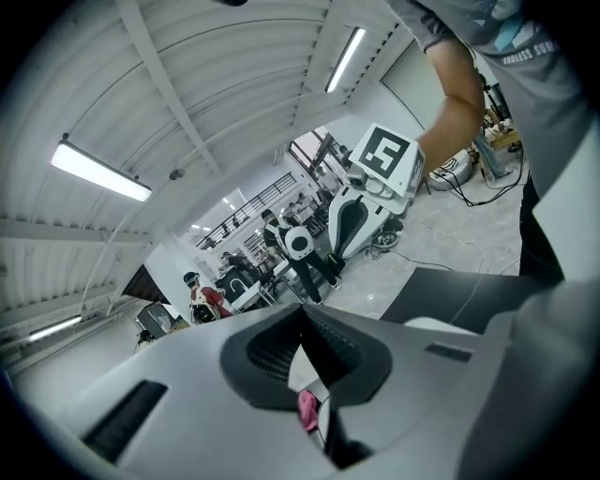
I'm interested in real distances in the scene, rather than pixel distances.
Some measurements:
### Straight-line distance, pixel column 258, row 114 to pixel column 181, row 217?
7.1 feet.

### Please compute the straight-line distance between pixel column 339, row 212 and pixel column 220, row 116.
6.9 feet.

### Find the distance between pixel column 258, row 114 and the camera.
5.0 feet.

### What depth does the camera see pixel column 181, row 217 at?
7.0 feet.

